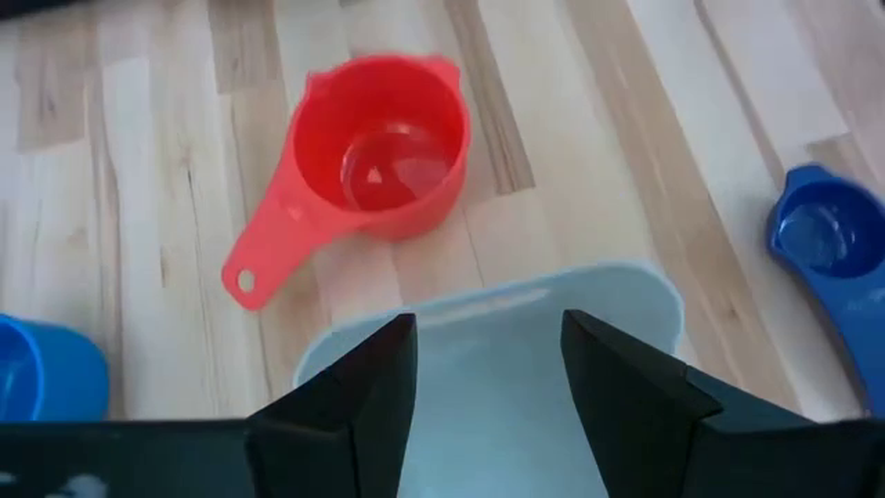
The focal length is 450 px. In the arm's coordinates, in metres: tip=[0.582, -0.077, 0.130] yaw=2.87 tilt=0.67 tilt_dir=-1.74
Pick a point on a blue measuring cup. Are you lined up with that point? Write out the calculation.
Blue measuring cup: at (827, 213)
Spot straight below the gripper: (487, 368)
Gap right in the picture ≈ 0.177 m
Gap up in the picture ≈ 0.075 m
Picture right, in the arm's axes = (cos(yaw), sin(yaw)) = (cos(2.87), sin(2.87)) = (-0.963, 0.268)
Picture up, in the arm's axes = (-sin(yaw), cos(yaw)) = (-0.268, -0.963)
Move = gap right × picture right + gap up × picture up = 0.177 × (-0.963, 0.268) + 0.075 × (-0.268, -0.963) = (-0.191, -0.025) m
Goal = tip + move = (0.582, -0.077) + (-0.191, -0.025) = (0.391, -0.102) m
Length of the move = √((-0.191)² + (-0.025)²) = 0.193 m
Lined up (within 0.02 m)? 0.193 ≥ 0.02, so no
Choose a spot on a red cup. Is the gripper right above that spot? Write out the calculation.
Red cup: at (369, 170)
Spot straight below the gripper: (487, 368)
Gap right in the picture ≈ -0.062 m
Gap up in the picture ≈ 0.108 m
Picture right, in the arm's axes = (cos(yaw), sin(yaw)) = (cos(2.87), sin(2.87)) = (-0.963, 0.268)
Picture up, in the arm's axes = (-sin(yaw), cos(yaw)) = (-0.268, -0.963)
Move = gap right × picture right + gap up × picture up = -0.062 × (-0.963, 0.268) + 0.108 × (-0.268, -0.963) = (0.031, -0.121) m
Goal = tip + move = (0.582, -0.077) + (0.031, -0.121) = (0.613, -0.198) m
Length of the move = √(0.031² + (-0.121)²) = 0.125 m
Lined up (within 0.02 m)? 0.125 ≥ 0.02, so no
